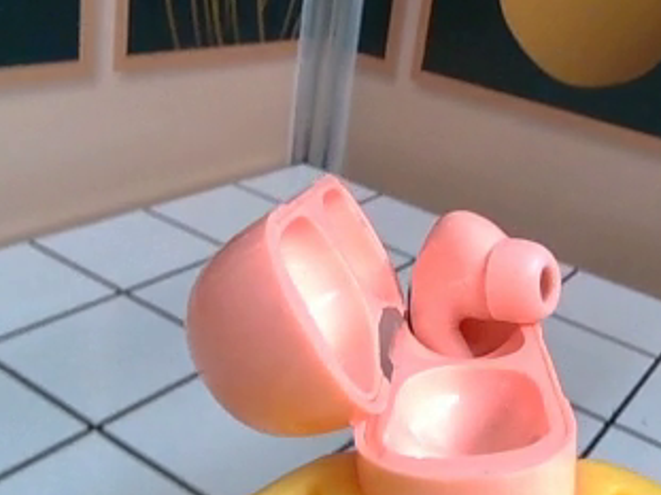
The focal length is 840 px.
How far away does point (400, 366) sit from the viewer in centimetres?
8.9

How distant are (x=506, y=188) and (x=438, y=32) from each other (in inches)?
6.33

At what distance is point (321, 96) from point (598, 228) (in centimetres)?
31.0

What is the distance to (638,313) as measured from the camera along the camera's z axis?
61.5 cm

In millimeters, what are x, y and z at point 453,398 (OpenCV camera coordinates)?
(13, 16, 87)

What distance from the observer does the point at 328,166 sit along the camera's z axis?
2.904ft

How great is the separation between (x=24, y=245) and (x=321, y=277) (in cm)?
56.7

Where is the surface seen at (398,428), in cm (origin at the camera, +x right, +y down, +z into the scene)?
(0.7, 1.7, 8.2)

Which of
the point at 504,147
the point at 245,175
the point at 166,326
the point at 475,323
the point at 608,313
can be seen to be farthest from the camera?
the point at 245,175

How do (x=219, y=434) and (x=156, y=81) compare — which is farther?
(x=156, y=81)

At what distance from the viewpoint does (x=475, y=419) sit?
0.086 m

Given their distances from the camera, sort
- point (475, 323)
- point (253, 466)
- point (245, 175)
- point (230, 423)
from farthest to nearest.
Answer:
point (245, 175) → point (230, 423) → point (253, 466) → point (475, 323)

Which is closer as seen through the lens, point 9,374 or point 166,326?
point 9,374

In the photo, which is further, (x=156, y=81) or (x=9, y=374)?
(x=156, y=81)

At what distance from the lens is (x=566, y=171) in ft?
2.413

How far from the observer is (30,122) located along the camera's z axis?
2.093ft

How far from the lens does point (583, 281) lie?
25.89 inches

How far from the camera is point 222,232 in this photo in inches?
26.22

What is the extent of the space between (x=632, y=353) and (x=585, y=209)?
0.670 ft

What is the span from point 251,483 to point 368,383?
0.347 m

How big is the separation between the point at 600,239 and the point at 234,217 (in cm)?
31.9

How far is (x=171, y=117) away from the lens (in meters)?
0.743

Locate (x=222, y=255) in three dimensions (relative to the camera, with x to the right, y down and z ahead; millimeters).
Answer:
(-10, 1, 80)
